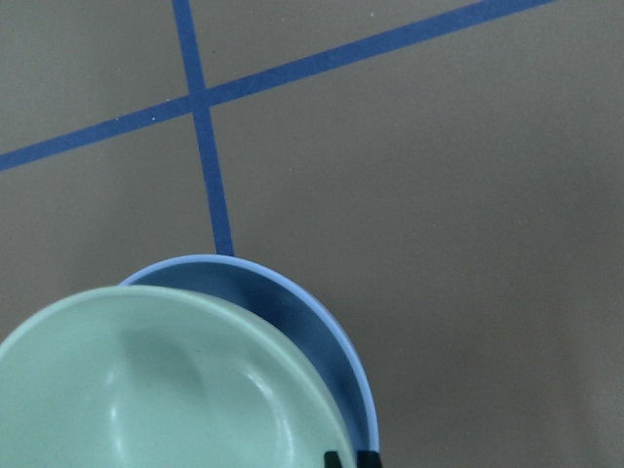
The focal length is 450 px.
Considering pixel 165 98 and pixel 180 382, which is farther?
pixel 165 98

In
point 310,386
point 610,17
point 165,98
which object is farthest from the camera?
point 165,98

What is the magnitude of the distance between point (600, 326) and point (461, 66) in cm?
13.1

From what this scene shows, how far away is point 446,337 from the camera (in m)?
0.209

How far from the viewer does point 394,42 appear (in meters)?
0.219

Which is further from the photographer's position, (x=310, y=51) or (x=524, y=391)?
(x=310, y=51)

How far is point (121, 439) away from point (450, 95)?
0.210 metres

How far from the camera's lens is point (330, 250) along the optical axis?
0.224 meters

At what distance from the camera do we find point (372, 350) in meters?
0.217

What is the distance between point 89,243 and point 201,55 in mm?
125

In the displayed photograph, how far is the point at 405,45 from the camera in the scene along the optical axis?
217 millimetres

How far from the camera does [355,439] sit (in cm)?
20.2

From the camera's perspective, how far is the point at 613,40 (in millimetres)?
195

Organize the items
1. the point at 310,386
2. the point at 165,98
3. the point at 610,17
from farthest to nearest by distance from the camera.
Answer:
the point at 165,98
the point at 610,17
the point at 310,386

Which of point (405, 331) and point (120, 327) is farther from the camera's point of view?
point (405, 331)

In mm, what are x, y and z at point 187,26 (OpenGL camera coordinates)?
(-69, 113, -247)

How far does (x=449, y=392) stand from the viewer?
0.208 metres

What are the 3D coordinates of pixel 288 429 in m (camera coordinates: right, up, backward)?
(-0.010, -0.078, -0.178)

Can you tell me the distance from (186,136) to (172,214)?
0.044 metres

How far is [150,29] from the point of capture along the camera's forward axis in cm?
25.3

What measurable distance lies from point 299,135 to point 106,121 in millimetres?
117

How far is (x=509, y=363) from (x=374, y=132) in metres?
0.124

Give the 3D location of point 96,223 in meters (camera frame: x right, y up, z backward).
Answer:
(-0.125, 0.005, -0.259)
